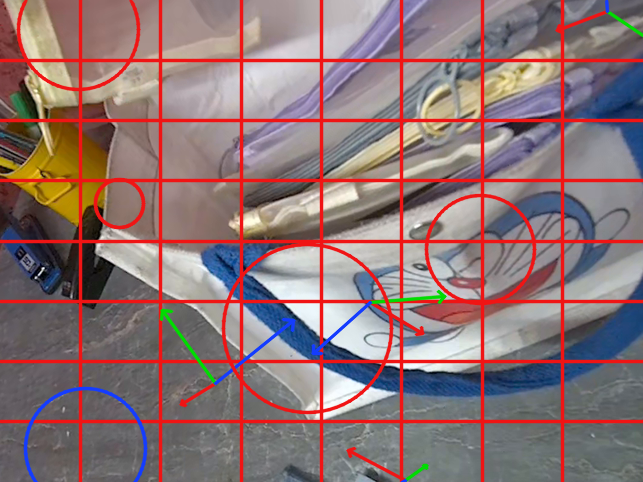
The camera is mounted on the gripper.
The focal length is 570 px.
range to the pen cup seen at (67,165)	24.8 inches
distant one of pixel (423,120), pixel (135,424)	Pixel (135,424)
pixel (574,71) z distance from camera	8.5 inches
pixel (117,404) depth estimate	21.4 inches
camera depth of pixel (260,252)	8.7 inches
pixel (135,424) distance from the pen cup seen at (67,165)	11.1 inches
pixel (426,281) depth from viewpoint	11.1 inches
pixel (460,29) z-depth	8.8 inches
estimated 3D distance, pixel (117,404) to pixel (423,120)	17.2 inches
